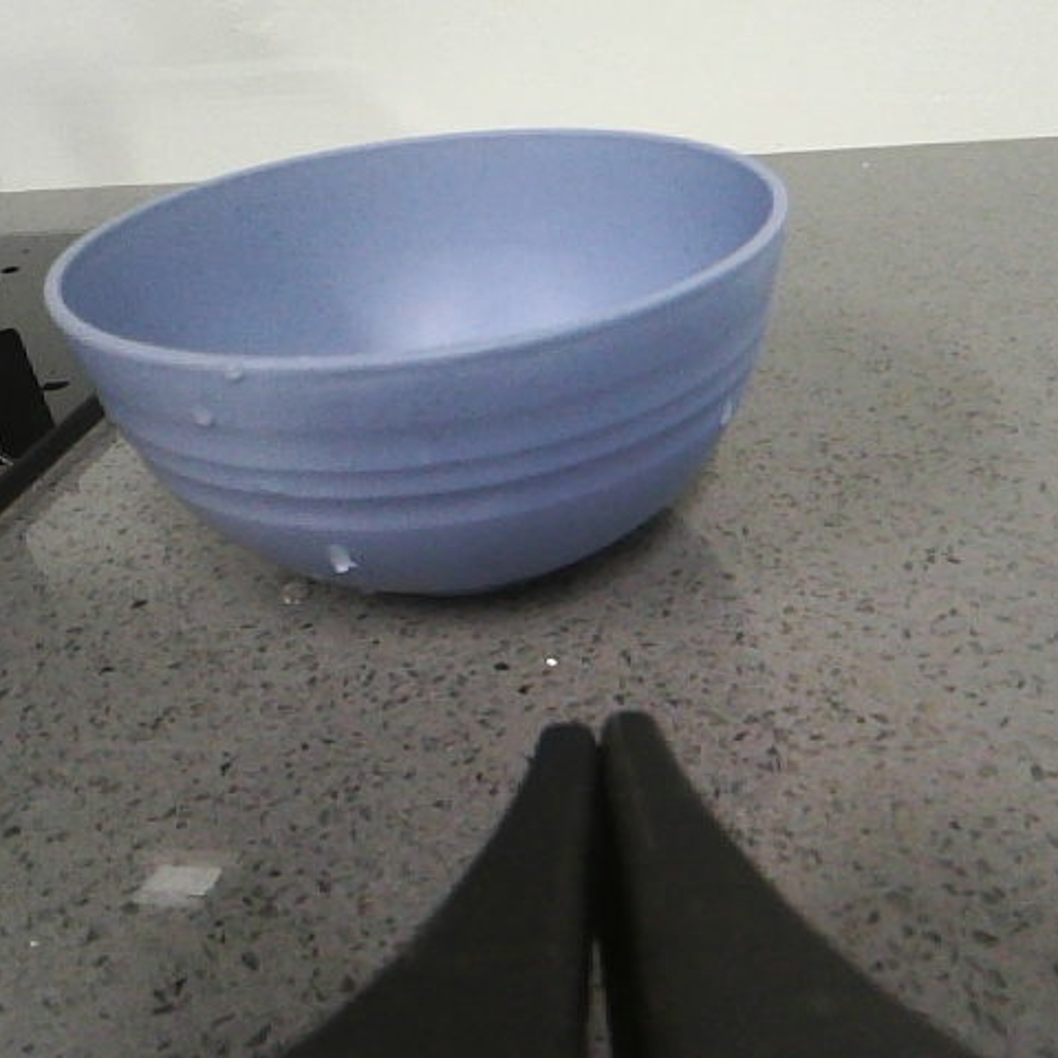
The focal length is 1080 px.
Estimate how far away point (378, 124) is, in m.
0.55
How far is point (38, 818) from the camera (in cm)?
18.9
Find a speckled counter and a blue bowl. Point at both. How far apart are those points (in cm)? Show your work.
Speckled counter: pixel (948, 554), depth: about 23.7 cm
Blue bowl: pixel (422, 355), depth: about 16.7 cm
Difference across the image: about 10.9 cm
Depth difference = 23.7 - 16.7 = 7.0 cm
Straight-line distance = sqrt(difference across the image^2 + depth difference^2) = sqrt(10.9^2 + 7.0^2) = 13.0 cm
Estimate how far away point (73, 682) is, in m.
0.22
